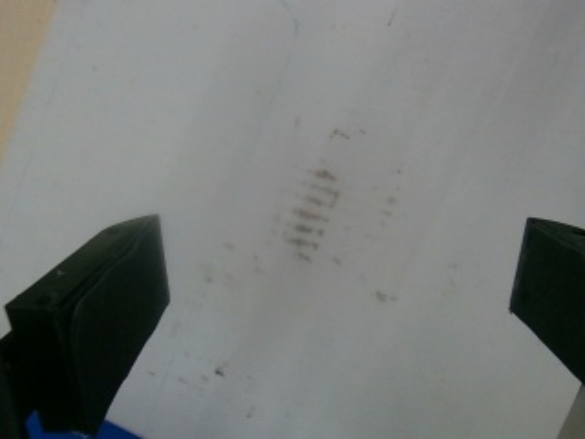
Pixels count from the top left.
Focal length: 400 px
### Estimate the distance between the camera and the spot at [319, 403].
approx. 31.4cm

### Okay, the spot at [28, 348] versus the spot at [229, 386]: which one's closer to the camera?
the spot at [28, 348]

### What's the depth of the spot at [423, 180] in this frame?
approx. 30.1cm

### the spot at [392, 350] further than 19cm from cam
yes

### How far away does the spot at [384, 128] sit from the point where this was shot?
approx. 30.4cm

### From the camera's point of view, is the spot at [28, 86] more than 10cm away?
yes

